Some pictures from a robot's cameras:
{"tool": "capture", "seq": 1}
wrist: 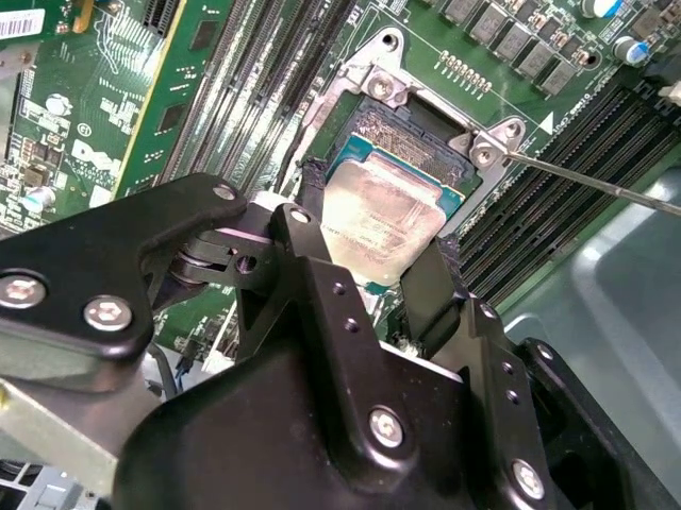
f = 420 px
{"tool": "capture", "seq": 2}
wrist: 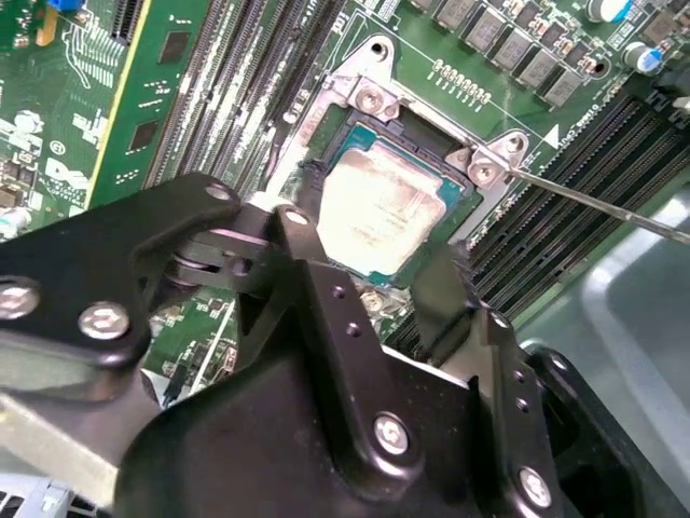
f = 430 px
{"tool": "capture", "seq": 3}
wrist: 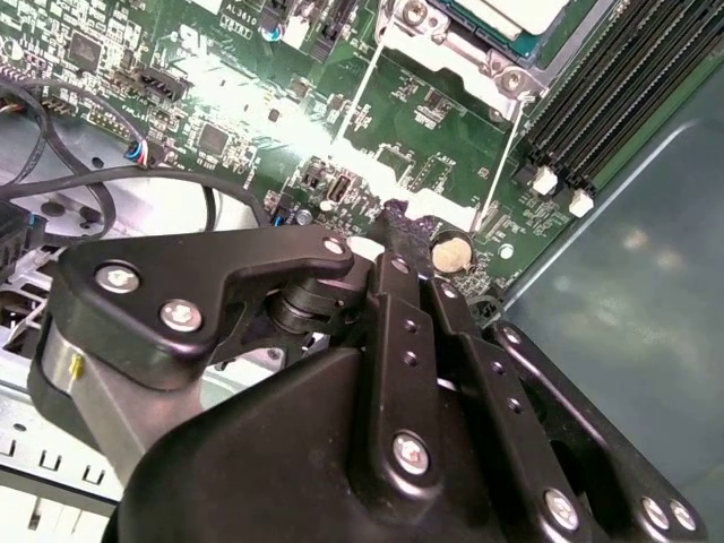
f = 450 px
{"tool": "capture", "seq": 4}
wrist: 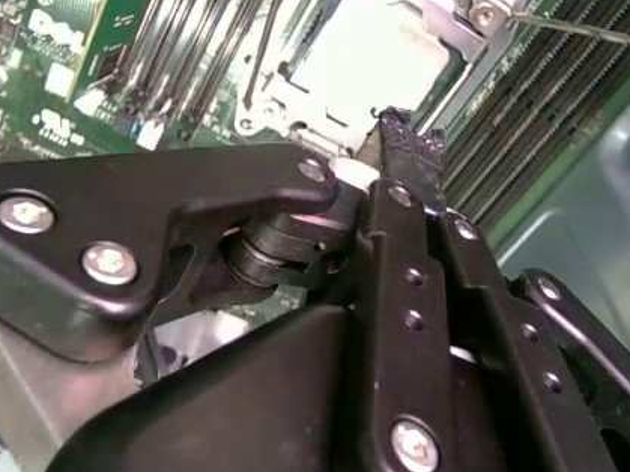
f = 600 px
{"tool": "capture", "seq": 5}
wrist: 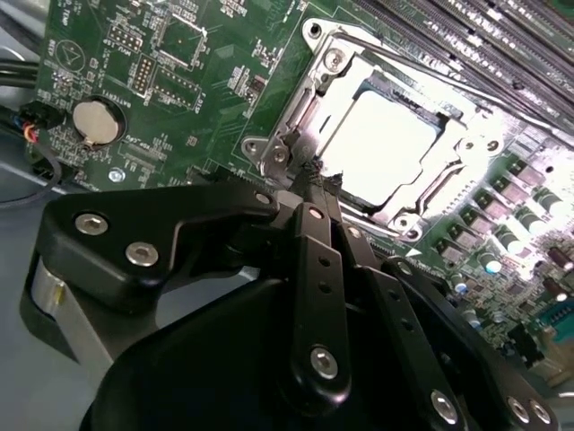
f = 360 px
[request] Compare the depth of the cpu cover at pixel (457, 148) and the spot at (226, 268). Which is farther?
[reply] The cpu cover at pixel (457, 148).
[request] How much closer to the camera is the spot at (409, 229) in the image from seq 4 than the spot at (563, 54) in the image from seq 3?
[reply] 6.1 cm.
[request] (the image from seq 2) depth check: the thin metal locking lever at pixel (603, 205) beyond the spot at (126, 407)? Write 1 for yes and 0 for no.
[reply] 1
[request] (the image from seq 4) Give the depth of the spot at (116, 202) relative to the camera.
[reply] 8.2 cm.
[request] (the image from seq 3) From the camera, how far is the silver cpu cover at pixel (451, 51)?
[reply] 16.9 cm.
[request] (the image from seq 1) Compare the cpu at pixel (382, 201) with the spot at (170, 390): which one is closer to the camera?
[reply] The cpu at pixel (382, 201).
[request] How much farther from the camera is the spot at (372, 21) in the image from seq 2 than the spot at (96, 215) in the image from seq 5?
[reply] 5.1 cm.
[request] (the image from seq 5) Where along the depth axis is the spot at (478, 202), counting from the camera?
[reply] 17.4 cm.
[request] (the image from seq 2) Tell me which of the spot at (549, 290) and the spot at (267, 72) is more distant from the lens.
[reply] The spot at (549, 290).
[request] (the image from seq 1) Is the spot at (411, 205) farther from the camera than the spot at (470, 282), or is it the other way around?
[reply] The spot at (470, 282).
